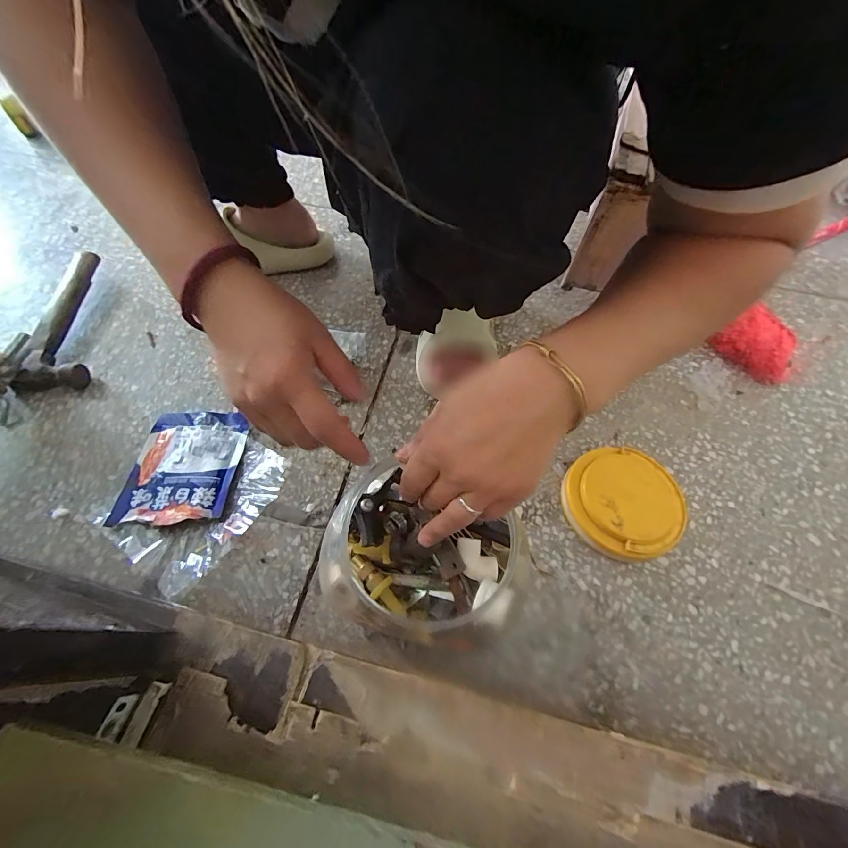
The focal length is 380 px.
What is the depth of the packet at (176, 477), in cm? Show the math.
Opposite edges: (104, 525), (244, 417)
Actual size ≈ 19.7 cm
Apparent size = √((244 − 104)² + (525 − 417)²) = 177 px
Distance from the camera = focal length × actual size / apparent size = 380 × 19.7 / 177 = 42.3 cm
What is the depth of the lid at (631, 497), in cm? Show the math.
Opposite edges: (561, 503), (686, 504)
Actual size ≈ 13.7 cm
Apparent size = √((686 − 561)² + (504 − 503)²) = 125 px
Distance from the camera = focal length × actual size / apparent size = 380 × 13.7 / 125 = 41.6 cm
